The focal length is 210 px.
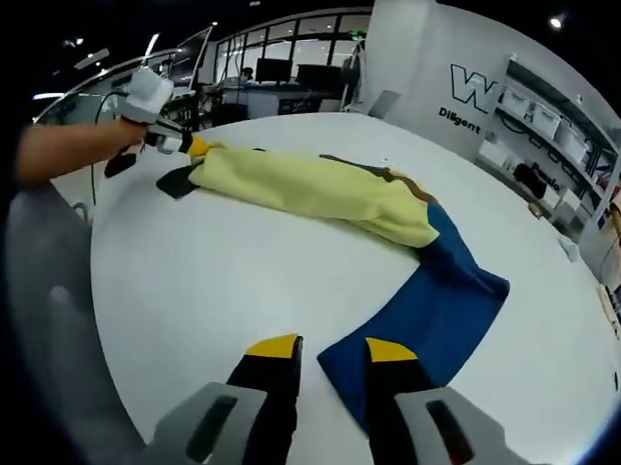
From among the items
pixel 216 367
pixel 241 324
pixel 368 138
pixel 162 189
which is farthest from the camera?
pixel 368 138

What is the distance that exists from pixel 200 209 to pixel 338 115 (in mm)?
827

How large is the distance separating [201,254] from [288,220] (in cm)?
10.8

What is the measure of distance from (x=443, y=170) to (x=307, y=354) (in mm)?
597

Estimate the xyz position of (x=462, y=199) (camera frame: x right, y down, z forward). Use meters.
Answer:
(0.333, -0.078, 0.377)

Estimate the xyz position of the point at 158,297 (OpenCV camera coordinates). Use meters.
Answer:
(-0.142, 0.058, 0.152)

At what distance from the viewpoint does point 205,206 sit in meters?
0.26

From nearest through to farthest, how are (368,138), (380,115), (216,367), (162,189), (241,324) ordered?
(216,367)
(241,324)
(162,189)
(368,138)
(380,115)

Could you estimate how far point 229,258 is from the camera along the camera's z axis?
198 mm

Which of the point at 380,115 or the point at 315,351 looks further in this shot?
the point at 380,115

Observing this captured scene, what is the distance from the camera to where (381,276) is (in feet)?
0.66

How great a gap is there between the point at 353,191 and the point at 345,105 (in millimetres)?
2572

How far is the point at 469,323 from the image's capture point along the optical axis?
15.8cm

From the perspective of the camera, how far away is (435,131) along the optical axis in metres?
2.00

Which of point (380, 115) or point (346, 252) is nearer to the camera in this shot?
point (346, 252)

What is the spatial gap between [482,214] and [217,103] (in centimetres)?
302.0

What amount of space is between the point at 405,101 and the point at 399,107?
11.9 centimetres

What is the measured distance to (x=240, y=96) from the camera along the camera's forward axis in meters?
2.07

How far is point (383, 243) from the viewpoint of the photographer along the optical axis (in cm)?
23.8

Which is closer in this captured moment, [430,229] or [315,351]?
[315,351]

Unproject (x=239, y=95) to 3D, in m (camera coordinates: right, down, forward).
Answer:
(-0.887, -1.671, 2.076)

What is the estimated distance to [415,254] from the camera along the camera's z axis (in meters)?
0.23

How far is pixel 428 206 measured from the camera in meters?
0.30
